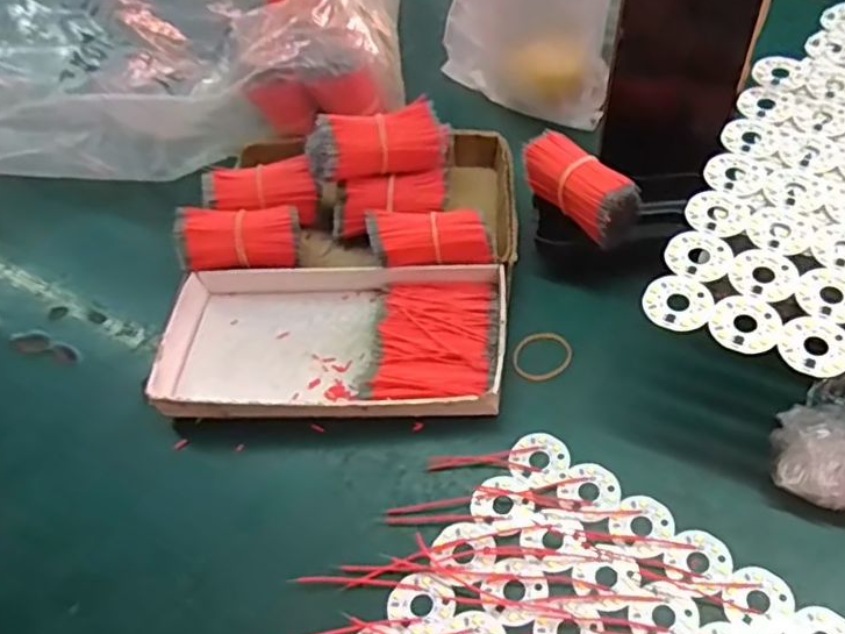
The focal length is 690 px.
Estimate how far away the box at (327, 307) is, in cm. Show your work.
Opposite edges: (155, 351), (507, 349)
Physical size ≈ 20.7 cm
Size in pixels = √((507 - 155)² + (351 - 349)²) = 352 px
Depth = focal length × physical size / size in pixels = 690 × 20.7 / 352 = 40.6 cm
